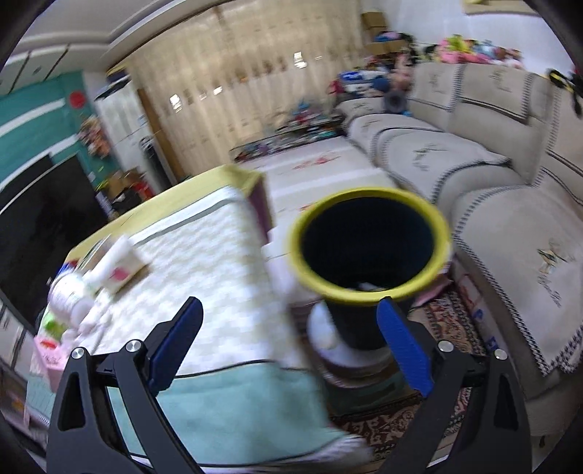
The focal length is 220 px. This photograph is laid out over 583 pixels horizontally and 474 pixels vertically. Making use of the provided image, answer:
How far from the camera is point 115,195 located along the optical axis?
179.3 centimetres

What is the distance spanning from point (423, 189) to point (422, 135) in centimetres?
46.7

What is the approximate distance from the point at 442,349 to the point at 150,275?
348 millimetres

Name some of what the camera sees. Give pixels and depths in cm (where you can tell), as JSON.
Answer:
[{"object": "flat carton", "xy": [120, 265], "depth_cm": 26.3}, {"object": "pink pack", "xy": [50, 358]}]

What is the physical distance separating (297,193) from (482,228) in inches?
45.41

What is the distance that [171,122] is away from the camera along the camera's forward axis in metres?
2.423

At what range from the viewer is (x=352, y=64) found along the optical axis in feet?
6.893

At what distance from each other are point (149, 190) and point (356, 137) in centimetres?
235.5

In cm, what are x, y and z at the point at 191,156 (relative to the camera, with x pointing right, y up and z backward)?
(-136.6, 115.9, -274.6)

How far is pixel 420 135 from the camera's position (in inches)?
41.12

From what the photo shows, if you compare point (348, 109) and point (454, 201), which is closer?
point (454, 201)

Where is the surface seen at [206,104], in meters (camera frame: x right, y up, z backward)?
(-1.086, 1.763, -2.381)

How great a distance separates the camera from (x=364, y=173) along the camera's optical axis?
4.820 feet

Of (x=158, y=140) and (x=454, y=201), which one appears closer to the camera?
(x=454, y=201)

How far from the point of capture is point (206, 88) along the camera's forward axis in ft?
7.365

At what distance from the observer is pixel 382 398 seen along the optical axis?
1.725ft

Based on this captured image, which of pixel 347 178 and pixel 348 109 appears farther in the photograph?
pixel 348 109

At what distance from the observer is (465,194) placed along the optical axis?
0.652m
